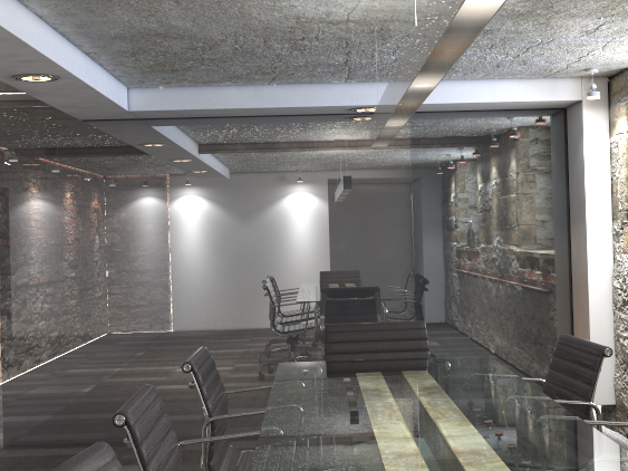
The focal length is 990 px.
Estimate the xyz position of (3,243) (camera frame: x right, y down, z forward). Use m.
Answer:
(-1.93, 0.05, 6.25)

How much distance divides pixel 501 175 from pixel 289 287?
151cm

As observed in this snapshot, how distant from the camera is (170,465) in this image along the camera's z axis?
2678mm

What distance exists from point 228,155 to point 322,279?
38.7 inches

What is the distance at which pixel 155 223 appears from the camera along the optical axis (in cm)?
625

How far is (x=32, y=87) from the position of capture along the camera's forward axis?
4869 mm

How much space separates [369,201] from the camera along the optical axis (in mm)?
6244

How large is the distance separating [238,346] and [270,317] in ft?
0.89

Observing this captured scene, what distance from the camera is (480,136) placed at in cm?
622

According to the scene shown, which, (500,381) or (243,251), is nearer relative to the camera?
(500,381)

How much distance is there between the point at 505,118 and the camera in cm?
622

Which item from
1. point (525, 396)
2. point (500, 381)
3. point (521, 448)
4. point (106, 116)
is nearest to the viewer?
point (521, 448)

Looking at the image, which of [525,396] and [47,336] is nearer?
[525,396]

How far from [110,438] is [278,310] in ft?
4.29

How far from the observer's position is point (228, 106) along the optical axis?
5.84m

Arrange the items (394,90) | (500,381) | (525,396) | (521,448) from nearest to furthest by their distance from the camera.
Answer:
(521,448)
(394,90)
(525,396)
(500,381)

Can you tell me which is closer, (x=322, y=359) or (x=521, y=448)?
(x=521, y=448)

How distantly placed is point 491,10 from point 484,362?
8.44 feet

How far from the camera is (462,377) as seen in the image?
3649mm

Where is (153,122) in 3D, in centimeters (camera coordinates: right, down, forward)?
(-101, -71, 625)

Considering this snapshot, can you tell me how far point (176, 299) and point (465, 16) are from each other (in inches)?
186

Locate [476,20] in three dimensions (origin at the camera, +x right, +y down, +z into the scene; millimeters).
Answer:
(293, -386, 1763)

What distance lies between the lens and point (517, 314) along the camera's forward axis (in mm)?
6220
